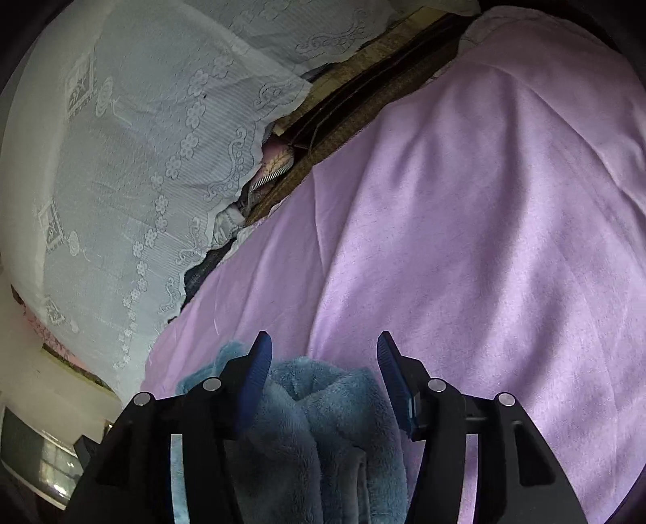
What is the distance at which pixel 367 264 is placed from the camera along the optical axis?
179 millimetres

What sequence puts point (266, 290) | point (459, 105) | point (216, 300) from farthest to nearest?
point (216, 300) → point (266, 290) → point (459, 105)

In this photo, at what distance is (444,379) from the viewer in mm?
109

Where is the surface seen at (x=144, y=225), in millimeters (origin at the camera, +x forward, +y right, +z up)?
(495, -452, 122)

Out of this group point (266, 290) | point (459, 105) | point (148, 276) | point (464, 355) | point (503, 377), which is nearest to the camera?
point (503, 377)

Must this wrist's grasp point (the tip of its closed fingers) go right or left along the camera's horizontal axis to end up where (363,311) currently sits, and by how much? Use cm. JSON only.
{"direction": "right", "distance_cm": 2.5}

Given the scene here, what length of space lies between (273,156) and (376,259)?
36.6 cm

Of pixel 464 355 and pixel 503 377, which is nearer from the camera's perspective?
pixel 503 377

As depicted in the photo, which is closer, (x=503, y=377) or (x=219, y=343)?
(x=503, y=377)

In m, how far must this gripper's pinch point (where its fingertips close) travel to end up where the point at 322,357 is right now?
0.054

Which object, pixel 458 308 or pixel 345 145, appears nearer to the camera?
pixel 458 308

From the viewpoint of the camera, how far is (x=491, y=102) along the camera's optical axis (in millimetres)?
134

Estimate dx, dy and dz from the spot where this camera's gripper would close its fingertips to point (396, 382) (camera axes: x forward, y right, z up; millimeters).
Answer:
(-43, 27, -5)

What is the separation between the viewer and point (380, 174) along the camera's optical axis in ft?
0.622

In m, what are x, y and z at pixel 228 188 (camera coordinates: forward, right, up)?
(0.441, -0.189, 0.167)

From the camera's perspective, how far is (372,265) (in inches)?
6.92

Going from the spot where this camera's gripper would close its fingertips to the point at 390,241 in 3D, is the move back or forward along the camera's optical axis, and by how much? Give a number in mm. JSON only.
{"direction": "forward", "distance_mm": 43}

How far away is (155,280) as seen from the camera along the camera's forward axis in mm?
594

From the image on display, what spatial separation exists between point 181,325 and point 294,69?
56.3cm

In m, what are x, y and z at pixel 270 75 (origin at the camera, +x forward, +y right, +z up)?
(0.286, -0.084, 0.306)

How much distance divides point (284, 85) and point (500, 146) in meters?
0.327

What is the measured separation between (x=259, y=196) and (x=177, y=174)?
0.605ft

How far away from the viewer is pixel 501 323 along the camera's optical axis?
0.099 meters

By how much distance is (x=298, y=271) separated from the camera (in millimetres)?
247

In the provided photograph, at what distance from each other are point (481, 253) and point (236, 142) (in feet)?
1.387

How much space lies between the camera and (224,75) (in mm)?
282

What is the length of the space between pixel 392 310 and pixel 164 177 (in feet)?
1.680
